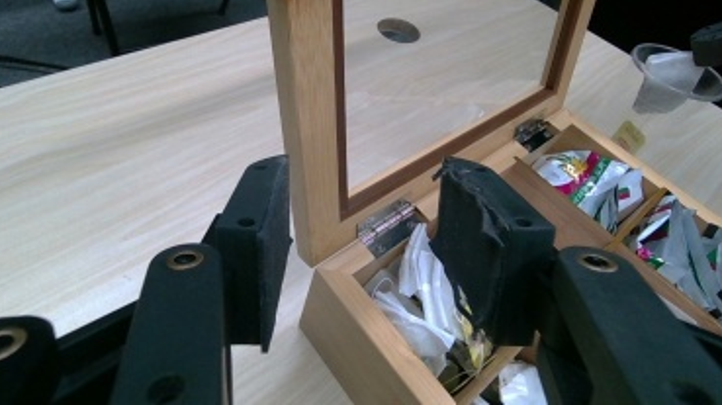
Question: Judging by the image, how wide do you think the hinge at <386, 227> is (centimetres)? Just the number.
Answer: 1.7

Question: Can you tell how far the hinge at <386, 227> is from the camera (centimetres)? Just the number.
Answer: 21.3

